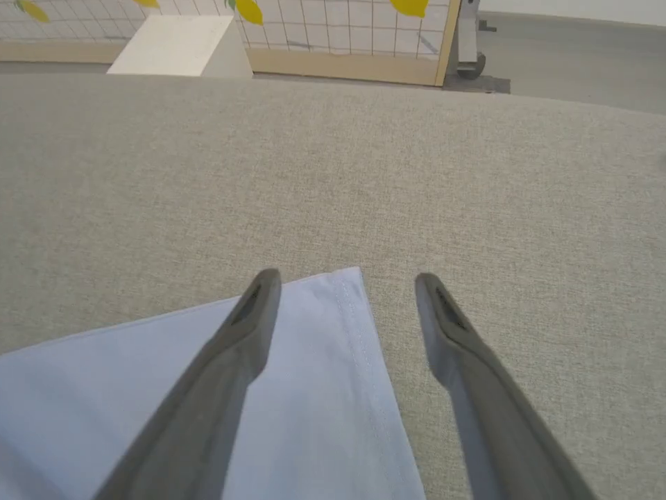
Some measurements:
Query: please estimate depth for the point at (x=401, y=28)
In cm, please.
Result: ~69.1 centimetres
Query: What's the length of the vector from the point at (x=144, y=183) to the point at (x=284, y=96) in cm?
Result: ~14.5 centimetres
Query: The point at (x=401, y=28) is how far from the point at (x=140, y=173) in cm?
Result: ~64.2 centimetres
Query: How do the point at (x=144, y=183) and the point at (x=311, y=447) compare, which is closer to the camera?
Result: The point at (x=311, y=447)
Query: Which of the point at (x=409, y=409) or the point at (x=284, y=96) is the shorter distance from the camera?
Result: The point at (x=409, y=409)
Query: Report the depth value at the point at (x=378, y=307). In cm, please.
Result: ~21.0 centimetres
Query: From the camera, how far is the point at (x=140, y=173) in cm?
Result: ~27.5 centimetres
